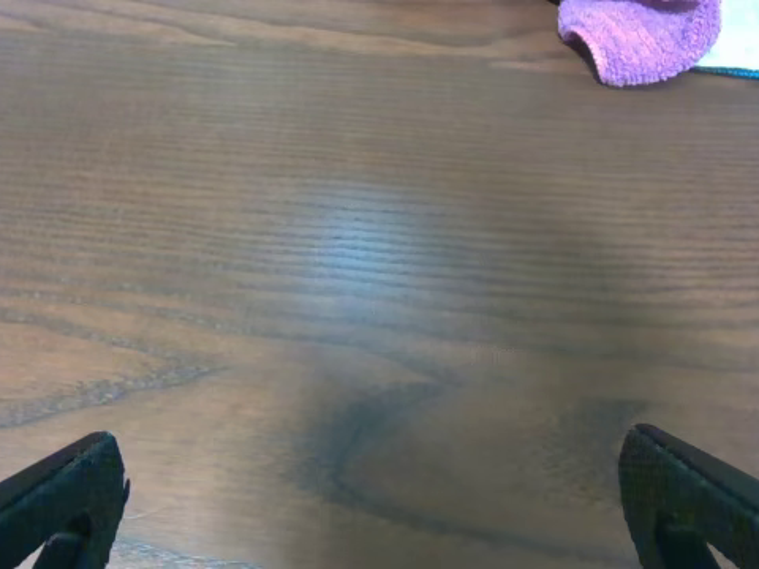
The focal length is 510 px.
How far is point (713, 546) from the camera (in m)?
0.07
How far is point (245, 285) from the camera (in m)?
0.21
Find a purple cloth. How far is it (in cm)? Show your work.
Position in the image: (647, 38)
Endpoints: (585, 43), (712, 43)
Apparent span = 712 - 585 = 127 px
Real span ~ 6.6 cm
Depth = focal length * real span / apparent span = 510 * 6.6 / 127 = 26.5 cm
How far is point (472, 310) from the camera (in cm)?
20.7
